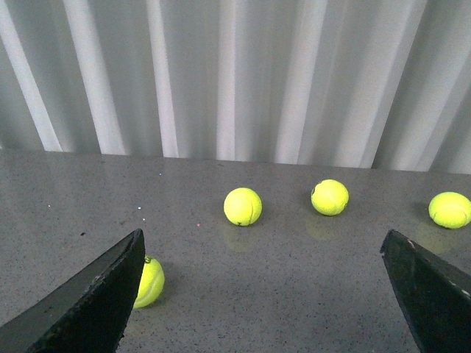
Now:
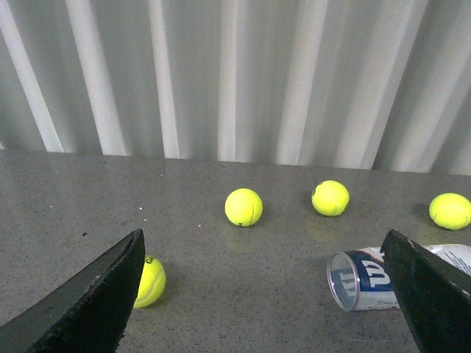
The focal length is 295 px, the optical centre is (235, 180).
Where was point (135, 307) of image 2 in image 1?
[135, 307]
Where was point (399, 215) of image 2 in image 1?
[399, 214]
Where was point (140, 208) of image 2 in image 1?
[139, 207]
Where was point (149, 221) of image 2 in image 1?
[147, 221]
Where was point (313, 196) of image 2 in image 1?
[312, 195]
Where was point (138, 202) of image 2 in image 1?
[137, 201]
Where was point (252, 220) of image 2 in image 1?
[251, 220]
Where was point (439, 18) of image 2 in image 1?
[439, 16]
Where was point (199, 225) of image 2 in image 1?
[198, 224]
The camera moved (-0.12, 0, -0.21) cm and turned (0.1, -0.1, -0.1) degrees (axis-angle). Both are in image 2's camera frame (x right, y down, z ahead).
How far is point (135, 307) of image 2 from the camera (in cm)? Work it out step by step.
Match in image 1: (135, 307)
Lens distortion: small
With the camera's turn undone = (135, 307) rotated by (-0.1, 0.1, 0.1) degrees = (135, 307)
Shift in x = 135 - 135 = 0 px, too small to triangulate
Estimated depth ≈ 36.8 cm
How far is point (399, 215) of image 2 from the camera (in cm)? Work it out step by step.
Match in image 1: (399, 214)
Lens distortion: small
With the camera's turn undone = (399, 214) rotated by (-0.1, 0.1, 0.1) degrees = (400, 215)
Shift in x = 400 - 399 = 1 px, too small to triangulate
Estimated depth ≈ 58.8 cm
